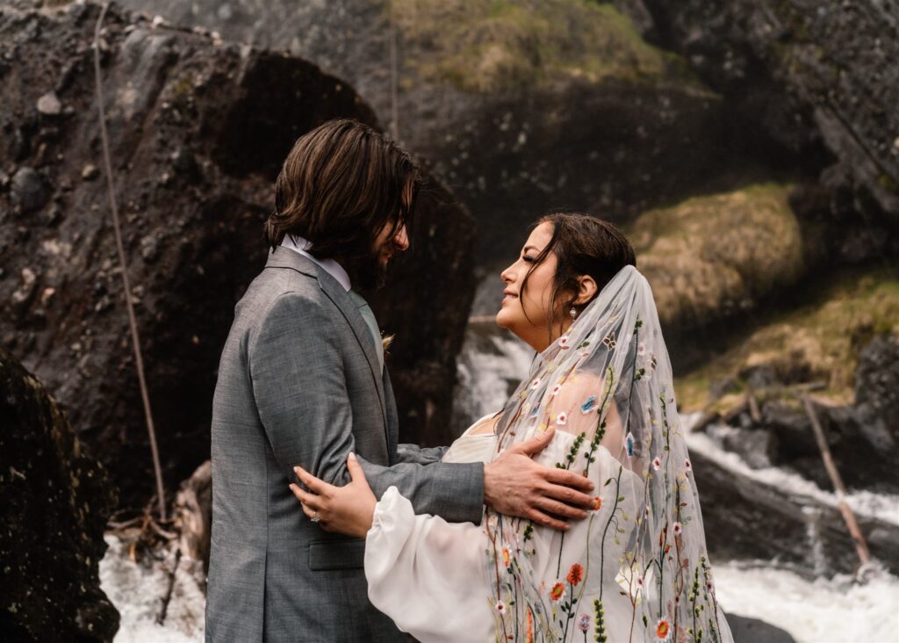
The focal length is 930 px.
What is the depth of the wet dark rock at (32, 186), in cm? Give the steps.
Endpoints: (28, 167), (28, 212)
True size ≈ 27.1 cm
Size in pixels = 212 − 167 = 45 px
Distance from the camera = focal length × true size ÷ size in pixels = 930 × 27.1 ÷ 45 = 560.1 cm
